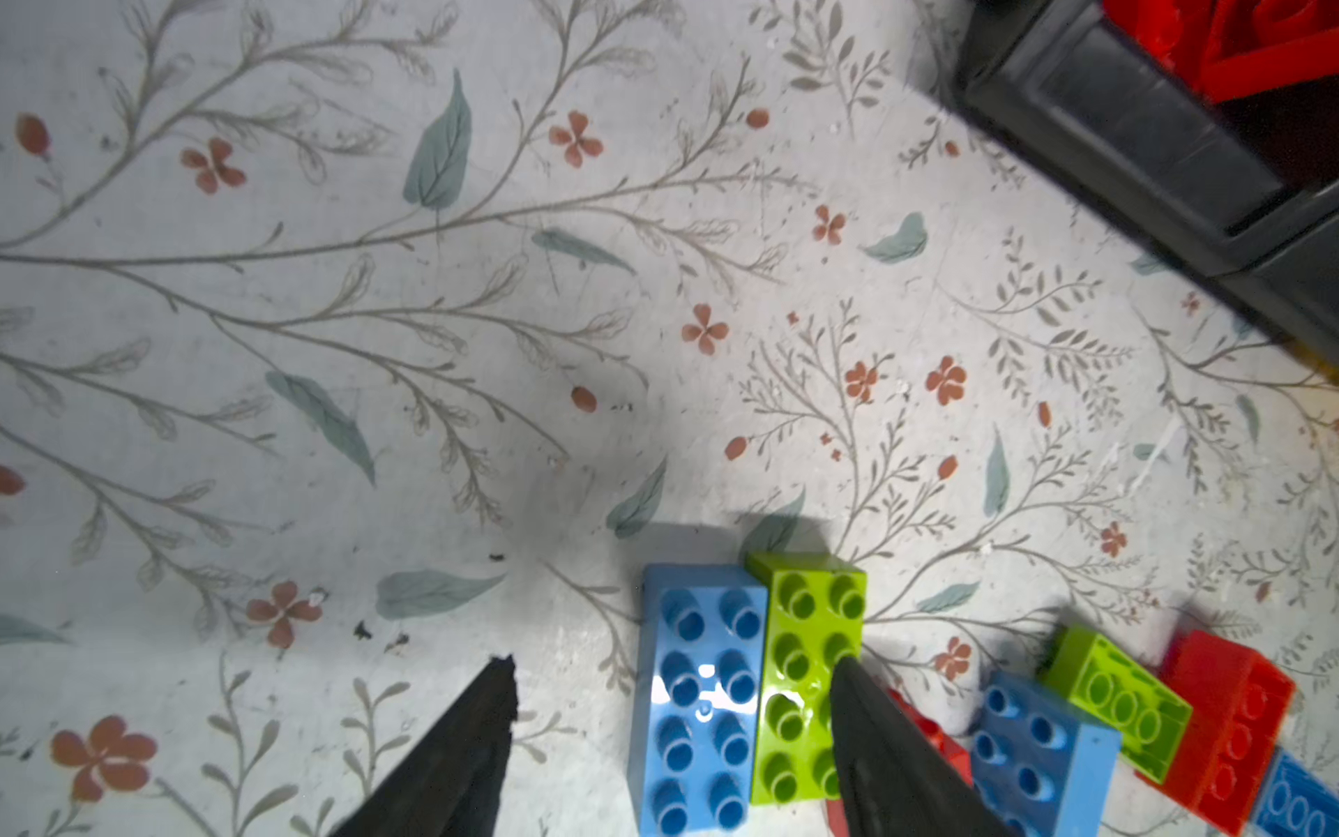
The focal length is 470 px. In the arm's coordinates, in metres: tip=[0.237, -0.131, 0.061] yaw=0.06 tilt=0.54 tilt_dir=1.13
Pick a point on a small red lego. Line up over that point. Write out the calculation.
Small red lego: at (1224, 678)
Going straight down, the gripper lands at: (625, 598)
Error right in the picture ≈ 0.233 m
Error up in the picture ≈ -0.047 m
Picture right, in the arm's axes = (cos(yaw), sin(yaw)) = (cos(0.06), sin(0.06)) = (0.998, 0.060)
Picture up, in the arm's axes = (-sin(yaw), cos(yaw)) = (-0.060, 0.998)
Move = error right * picture right + error up * picture up = 0.233 * (0.998, 0.060) + (-0.047) * (-0.060, 0.998) = (0.235, -0.033) m
Goal = tip + move = (0.237, -0.131) + (0.235, -0.033) = (0.472, -0.164) m
Distance to move = sqrt(0.235^2 + (-0.033)^2) = 0.237 m
Lined up before the move (within 0.02 m)? 0.237 >= 0.02, so no
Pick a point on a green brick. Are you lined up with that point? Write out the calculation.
Green brick: at (816, 588)
Going straight down, the gripper lands at: (625, 598)
Error right in the picture ≈ 0.052 m
Error up in the picture ≈ 0.004 m
Picture right, in the arm's axes = (cos(yaw), sin(yaw)) = (cos(0.06), sin(0.06)) = (0.998, 0.060)
Picture up, in the arm's axes = (-sin(yaw), cos(yaw)) = (-0.060, 0.998)
Move = error right * picture right + error up * picture up = 0.052 * (0.998, 0.060) + 0.004 * (-0.060, 0.998) = (0.052, 0.007) m
Goal = tip + move = (0.237, -0.131) + (0.052, 0.007) = (0.289, -0.124) m
Distance to move = sqrt(0.052^2 + 0.007^2) = 0.052 m
Lined up (within 0.02 m)? 0.052 >= 0.02, so no
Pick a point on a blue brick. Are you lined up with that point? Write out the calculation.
Blue brick: at (1043, 751)
Going straight down, the gripper lands at: (625, 598)
Error right in the picture ≈ 0.134 m
Error up in the picture ≈ -0.053 m
Picture right, in the arm's axes = (cos(yaw), sin(yaw)) = (cos(0.06), sin(0.06)) = (0.998, 0.060)
Picture up, in the arm's axes = (-sin(yaw), cos(yaw)) = (-0.060, 0.998)
Move = error right * picture right + error up * picture up = 0.134 * (0.998, 0.060) + (-0.053) * (-0.060, 0.998) = (0.137, -0.045) m
Goal = tip + move = (0.237, -0.131) + (0.137, -0.045) = (0.374, -0.176) m
Distance to move = sqrt(0.137^2 + (-0.045)^2) = 0.144 m
Lined up (within 0.02 m)? 0.144 >= 0.02, so no
